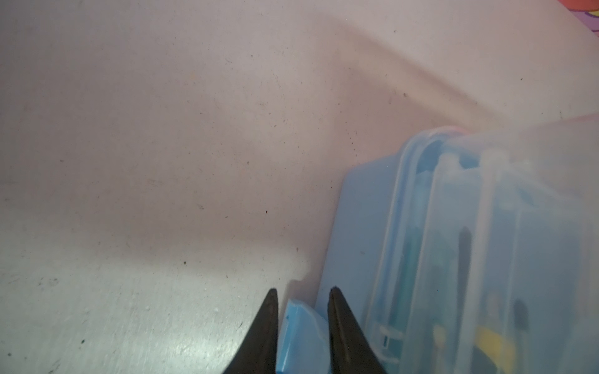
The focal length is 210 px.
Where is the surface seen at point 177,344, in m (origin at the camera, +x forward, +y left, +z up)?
(0.128, 0.075, -0.092)

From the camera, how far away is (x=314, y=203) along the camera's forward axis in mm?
159

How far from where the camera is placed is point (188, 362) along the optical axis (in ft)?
0.423

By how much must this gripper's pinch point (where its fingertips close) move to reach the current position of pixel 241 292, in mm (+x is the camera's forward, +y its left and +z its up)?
(47, 39, -18)

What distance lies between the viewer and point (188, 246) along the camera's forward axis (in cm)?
13.2

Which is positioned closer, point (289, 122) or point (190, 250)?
point (190, 250)

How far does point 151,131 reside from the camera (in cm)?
12.7

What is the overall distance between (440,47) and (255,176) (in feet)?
0.727

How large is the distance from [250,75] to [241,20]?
0.037 metres

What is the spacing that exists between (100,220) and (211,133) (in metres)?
0.077

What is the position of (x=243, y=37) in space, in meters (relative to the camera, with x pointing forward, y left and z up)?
(0.147, 0.041, 0.097)

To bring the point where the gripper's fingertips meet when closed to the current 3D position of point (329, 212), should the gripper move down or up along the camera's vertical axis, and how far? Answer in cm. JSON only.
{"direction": "up", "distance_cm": 3.0}

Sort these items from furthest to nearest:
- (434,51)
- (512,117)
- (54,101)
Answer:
(512,117), (434,51), (54,101)

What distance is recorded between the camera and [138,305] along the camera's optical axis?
12.2cm

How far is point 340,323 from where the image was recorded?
0.072 meters

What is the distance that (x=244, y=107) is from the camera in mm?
145

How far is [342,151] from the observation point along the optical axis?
6.63 inches

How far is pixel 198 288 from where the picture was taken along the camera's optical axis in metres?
0.133

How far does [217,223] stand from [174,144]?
5.4cm

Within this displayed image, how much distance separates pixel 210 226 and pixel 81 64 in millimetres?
112

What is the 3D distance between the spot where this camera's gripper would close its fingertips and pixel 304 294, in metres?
0.066

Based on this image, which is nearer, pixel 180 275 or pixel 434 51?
pixel 180 275

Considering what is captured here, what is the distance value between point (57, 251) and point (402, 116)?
0.827 feet

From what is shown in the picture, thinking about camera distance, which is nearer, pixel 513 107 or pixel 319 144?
pixel 319 144

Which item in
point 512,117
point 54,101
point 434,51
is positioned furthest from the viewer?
point 512,117

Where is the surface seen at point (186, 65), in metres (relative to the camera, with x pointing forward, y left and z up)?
(0.135, 0.074, 0.071)

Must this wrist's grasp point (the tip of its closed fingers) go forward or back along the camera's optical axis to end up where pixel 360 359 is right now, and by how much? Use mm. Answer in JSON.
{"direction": "back", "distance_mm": 35}
